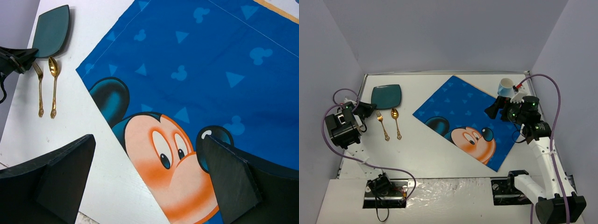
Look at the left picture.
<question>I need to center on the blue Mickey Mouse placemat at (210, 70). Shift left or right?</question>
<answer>Right</answer>
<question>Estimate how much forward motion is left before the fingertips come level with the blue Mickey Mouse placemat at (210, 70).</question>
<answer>22.3 cm</answer>
